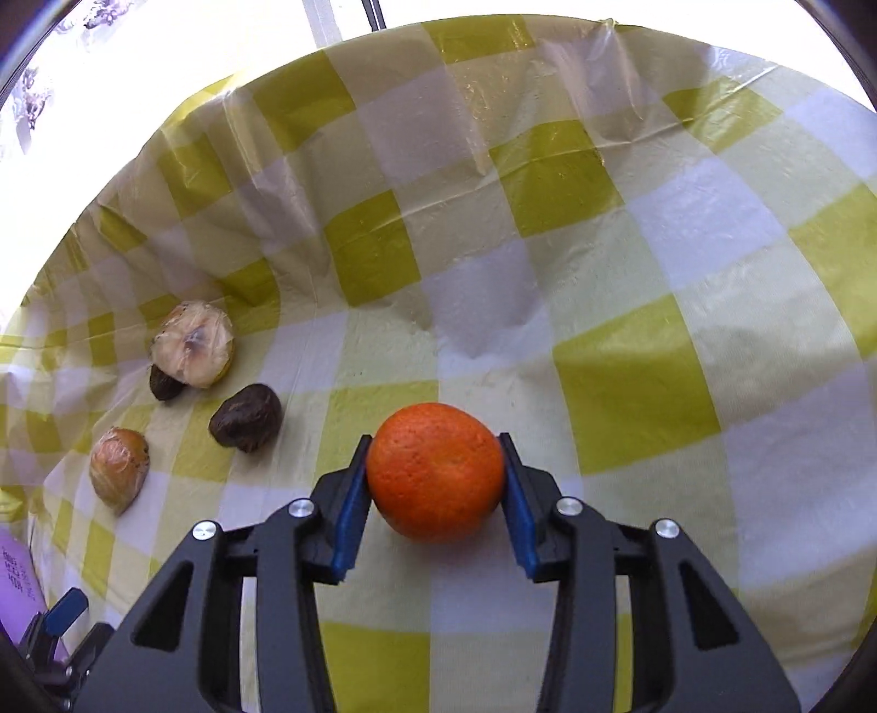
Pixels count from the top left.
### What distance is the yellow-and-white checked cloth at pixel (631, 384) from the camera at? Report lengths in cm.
It's roughly 11.1 cm from the lens.

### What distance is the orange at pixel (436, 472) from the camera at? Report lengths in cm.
It's roughly 9.1 cm from the lens.

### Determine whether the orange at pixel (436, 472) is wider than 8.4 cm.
no

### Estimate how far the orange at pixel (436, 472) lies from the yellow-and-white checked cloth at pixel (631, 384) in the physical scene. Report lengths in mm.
About 78 mm.

